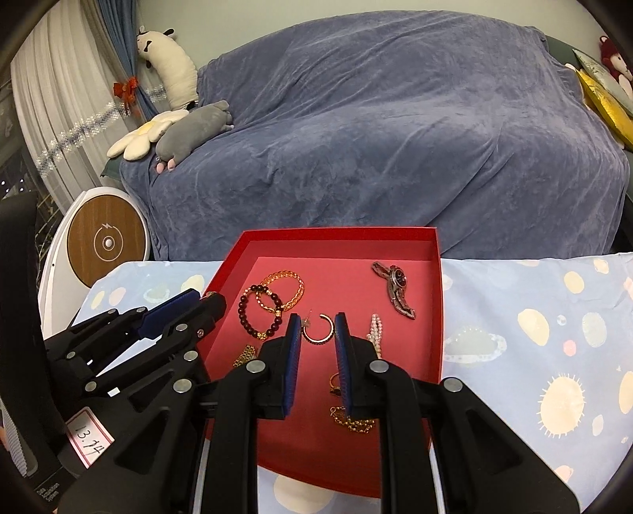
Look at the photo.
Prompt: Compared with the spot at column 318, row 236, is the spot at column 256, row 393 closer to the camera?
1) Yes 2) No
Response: 1

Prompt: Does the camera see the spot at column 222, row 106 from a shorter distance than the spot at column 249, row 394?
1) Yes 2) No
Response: 2

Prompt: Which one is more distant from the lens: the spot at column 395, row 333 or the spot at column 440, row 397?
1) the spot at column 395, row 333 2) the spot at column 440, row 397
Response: 1

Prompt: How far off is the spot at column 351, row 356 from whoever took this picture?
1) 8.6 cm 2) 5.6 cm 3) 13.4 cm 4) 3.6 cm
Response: 1

